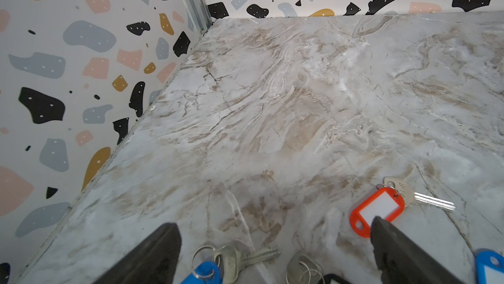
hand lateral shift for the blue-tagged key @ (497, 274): right: 14.7 cm
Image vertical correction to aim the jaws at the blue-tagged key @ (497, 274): down
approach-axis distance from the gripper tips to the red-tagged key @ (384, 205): 5.5 cm
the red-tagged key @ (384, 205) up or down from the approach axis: down
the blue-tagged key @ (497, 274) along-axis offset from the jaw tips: 1.2 cm
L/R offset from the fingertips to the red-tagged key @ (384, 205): right: 9.0 cm
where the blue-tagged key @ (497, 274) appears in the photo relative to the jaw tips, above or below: below
